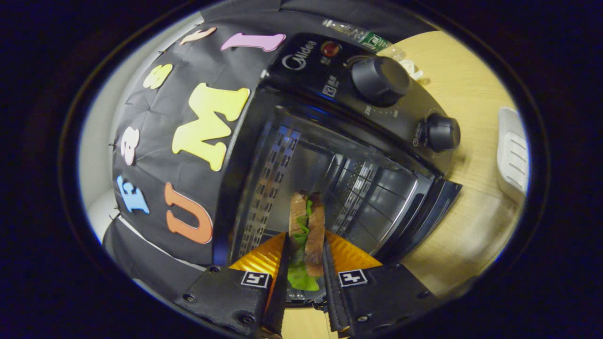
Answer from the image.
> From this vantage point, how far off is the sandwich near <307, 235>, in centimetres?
11.4 centimetres.
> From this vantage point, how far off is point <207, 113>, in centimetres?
45.6 centimetres.
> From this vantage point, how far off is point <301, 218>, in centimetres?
12.3 centimetres.
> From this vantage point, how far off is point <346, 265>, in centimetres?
7.5 centimetres.
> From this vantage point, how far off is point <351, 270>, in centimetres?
6.9 centimetres.
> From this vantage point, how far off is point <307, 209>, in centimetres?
12.8 centimetres.
